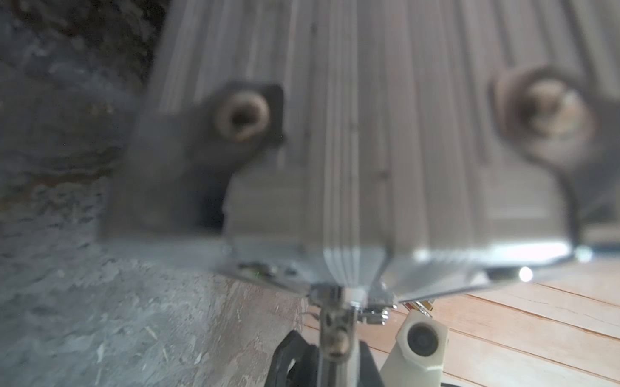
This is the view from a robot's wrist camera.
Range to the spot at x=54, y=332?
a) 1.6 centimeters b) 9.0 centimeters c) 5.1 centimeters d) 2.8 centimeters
b

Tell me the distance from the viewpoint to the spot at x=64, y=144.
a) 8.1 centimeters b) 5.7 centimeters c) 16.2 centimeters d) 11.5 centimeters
a

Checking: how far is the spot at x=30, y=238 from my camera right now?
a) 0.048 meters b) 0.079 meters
b

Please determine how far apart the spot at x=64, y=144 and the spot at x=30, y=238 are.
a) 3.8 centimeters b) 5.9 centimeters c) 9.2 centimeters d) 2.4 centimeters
d

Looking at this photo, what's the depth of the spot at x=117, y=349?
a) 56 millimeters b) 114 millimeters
b

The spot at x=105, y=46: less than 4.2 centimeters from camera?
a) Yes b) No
b

